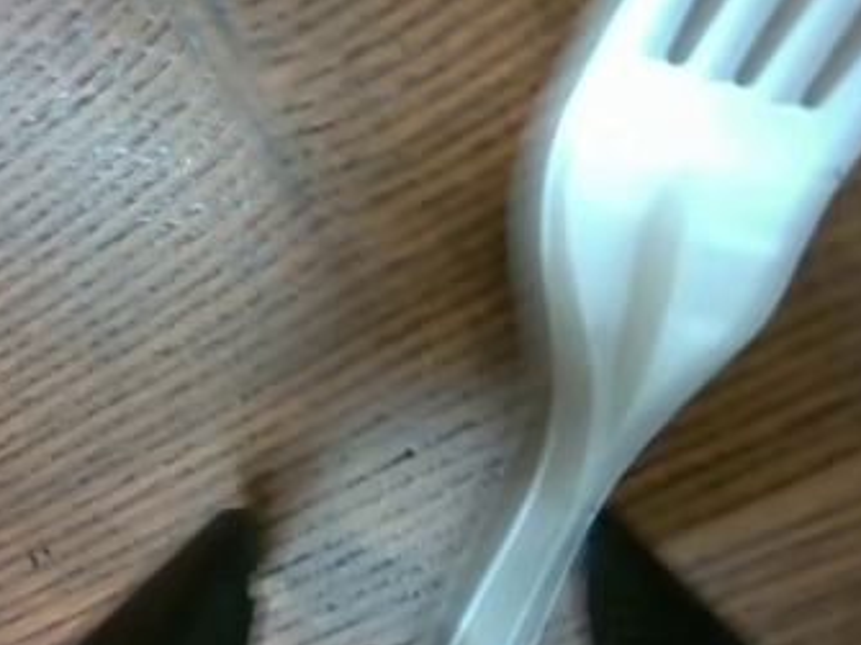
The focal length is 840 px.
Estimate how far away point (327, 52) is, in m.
0.081
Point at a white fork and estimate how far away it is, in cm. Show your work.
Pixel: (687, 158)
Endpoints: (553, 86), (798, 259)
Span in pixels = √((798 - 553)² + (259 - 86)²) = 300 px
Physical span ≈ 3.0 cm
Distance from the camera = focal length × physical span / span in pixels = 840 × 3.0 / 300 = 8.4 cm
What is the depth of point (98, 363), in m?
0.096
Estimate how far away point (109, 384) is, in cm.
9.7
